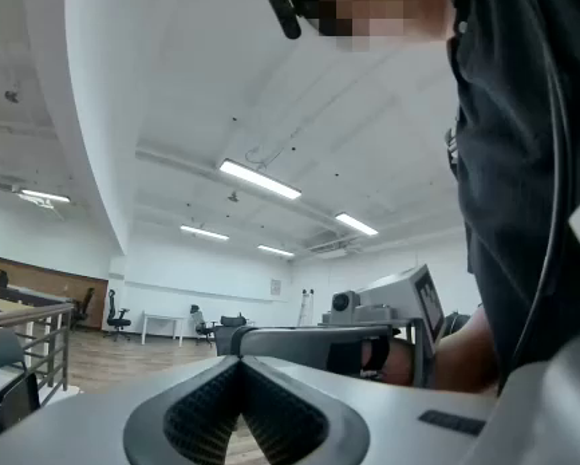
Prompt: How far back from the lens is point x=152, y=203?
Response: The depth is 13.1 ft.

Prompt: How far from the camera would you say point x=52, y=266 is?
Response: Somewhere near 9.4 ft.

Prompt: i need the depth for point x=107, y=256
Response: It's about 12.9 ft away.

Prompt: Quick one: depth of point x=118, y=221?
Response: Roughly 9.0 ft.

